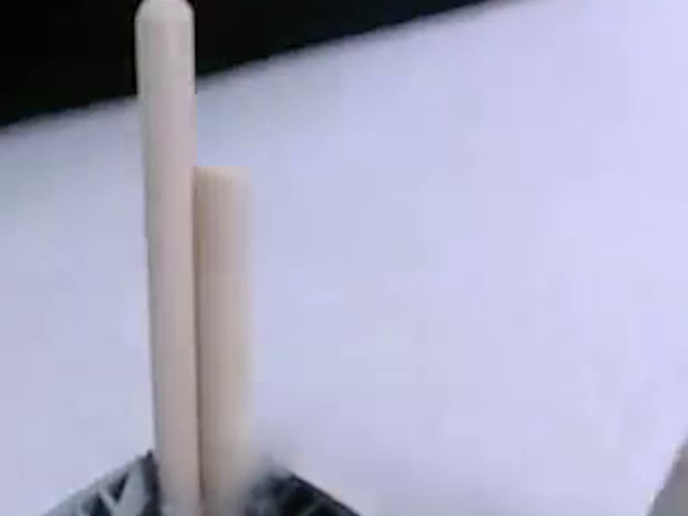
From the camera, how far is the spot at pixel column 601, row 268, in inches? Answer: It's 16.4 in away.
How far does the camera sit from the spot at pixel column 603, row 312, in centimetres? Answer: Around 40.3 cm.
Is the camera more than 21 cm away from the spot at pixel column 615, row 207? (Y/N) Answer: Y.
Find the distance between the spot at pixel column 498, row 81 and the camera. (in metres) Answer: 0.479 m from the camera.
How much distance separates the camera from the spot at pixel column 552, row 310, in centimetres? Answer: Depth: 40.5 cm.
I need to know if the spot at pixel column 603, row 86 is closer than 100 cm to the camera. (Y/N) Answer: Y.
